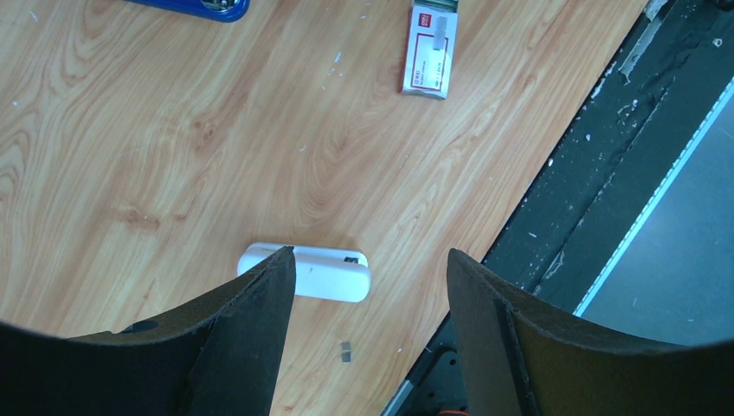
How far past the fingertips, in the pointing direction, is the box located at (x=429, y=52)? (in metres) 0.213 metres.
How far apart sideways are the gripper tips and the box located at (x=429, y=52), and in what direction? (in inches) 1.8 inches right.
